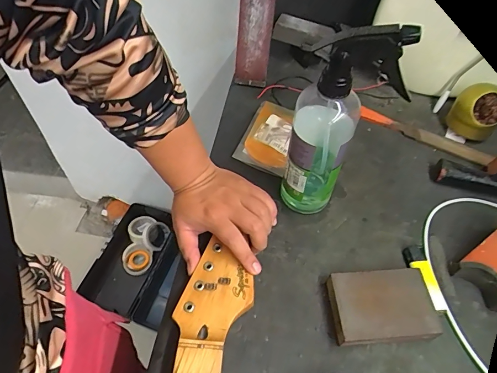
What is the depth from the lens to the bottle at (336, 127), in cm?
38.6
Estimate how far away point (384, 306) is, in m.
0.37
